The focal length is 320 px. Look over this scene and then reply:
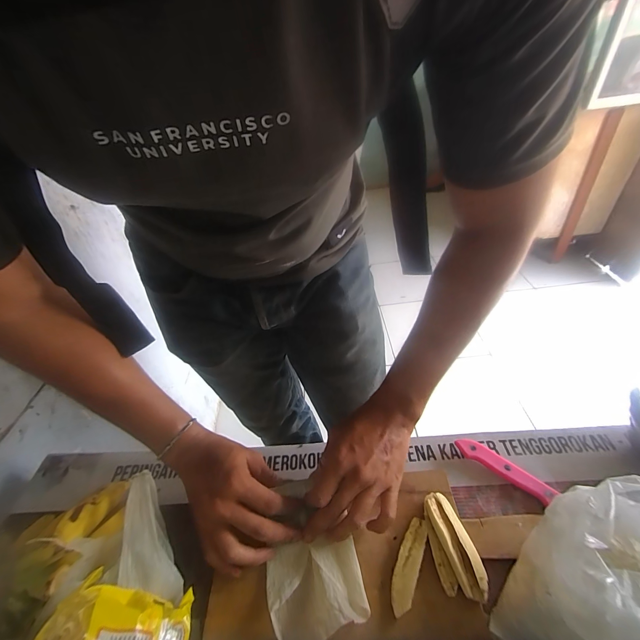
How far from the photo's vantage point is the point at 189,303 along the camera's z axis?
1.382 ft

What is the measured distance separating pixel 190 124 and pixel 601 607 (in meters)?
0.39

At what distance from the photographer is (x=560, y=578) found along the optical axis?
0.23 m

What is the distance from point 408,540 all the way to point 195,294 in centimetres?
37.3

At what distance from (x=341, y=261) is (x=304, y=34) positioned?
312 millimetres

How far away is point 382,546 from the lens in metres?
0.33

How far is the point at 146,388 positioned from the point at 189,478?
0.367 feet

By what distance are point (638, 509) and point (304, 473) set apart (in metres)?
0.32

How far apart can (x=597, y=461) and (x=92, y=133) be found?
0.56 meters

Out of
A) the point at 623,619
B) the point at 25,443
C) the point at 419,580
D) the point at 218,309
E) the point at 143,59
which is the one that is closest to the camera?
the point at 143,59

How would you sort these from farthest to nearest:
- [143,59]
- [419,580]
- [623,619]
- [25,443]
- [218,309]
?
[25,443], [218,309], [419,580], [623,619], [143,59]

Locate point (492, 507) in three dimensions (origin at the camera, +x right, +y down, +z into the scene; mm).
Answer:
(188, 204, 347)

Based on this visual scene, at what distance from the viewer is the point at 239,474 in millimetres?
330

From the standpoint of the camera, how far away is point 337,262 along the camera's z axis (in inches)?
17.99

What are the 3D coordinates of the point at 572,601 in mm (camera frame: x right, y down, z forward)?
(172, 192, 217)

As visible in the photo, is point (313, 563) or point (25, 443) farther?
point (25, 443)

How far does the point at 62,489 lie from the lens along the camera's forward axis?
41.5cm

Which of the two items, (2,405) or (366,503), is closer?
(366,503)

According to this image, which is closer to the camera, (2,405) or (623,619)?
(623,619)

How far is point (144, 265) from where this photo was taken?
431 millimetres

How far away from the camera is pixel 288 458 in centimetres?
42.3

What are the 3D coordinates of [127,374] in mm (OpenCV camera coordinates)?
(-215, 61, 355)

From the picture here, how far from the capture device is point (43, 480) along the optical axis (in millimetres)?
430
